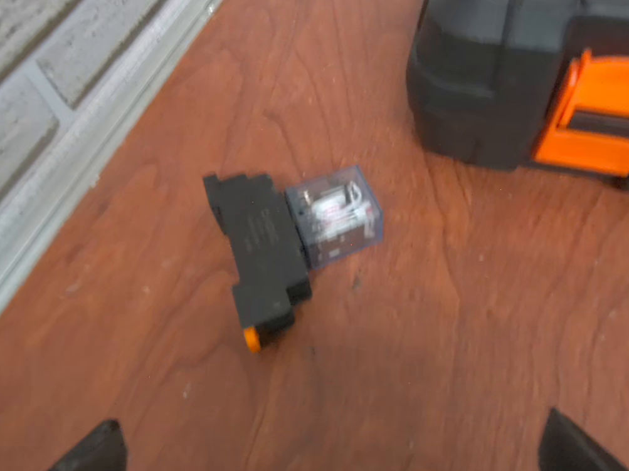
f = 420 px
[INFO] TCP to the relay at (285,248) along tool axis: 7.6 cm.
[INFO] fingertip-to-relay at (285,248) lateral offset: 1.9 cm to the left.
